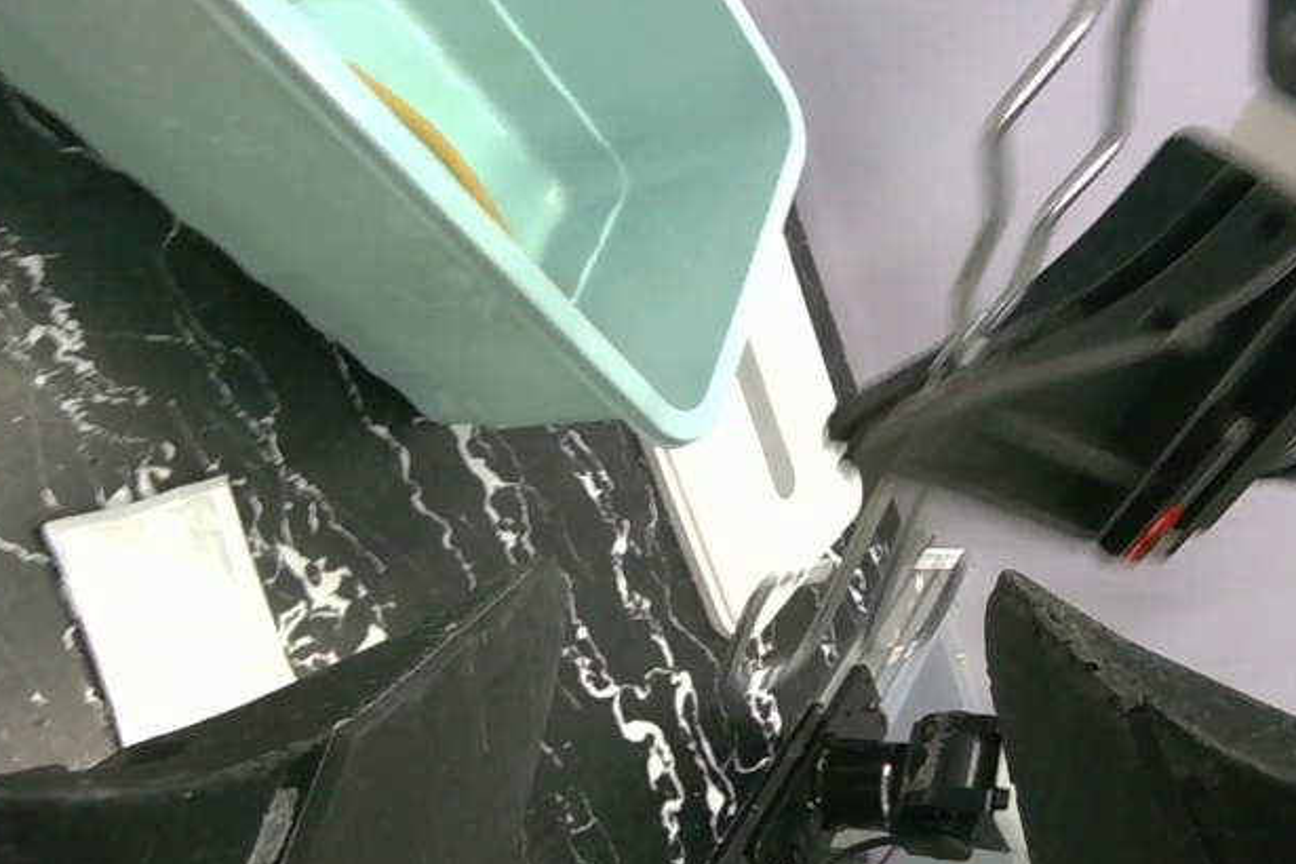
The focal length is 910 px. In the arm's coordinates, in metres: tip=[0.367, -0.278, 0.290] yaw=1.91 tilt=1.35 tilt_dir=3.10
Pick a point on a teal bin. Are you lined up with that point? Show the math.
Teal bin: at (334, 93)
Going straight down, the gripper lands at: (50, 631)
Offset right in the image: about -0.015 m, after correcting for the viewing angle (in raw pixels, the point is right of the landing spot)
Offset up in the image: about 0.132 m
Image right, in the arm's axes = (cos(yaw), sin(yaw)) = (cos(1.91), sin(1.91)) = (-0.333, 0.943)
Image up, in the arm's axes = (-sin(yaw), cos(yaw)) = (-0.943, -0.333)
Move = offset right * image right + offset up * image up = -0.015 * (-0.333, 0.943) + 0.132 * (-0.943, -0.333) = (-0.119, -0.058) m
Goal = tip + move = (0.367, -0.278) + (-0.119, -0.058) = (0.248, -0.336) m
Length of the move = sqrt((-0.119)^2 + (-0.058)^2) = 0.132 m
Lined up (within 0.02 m)? 0.132 >= 0.02, so no
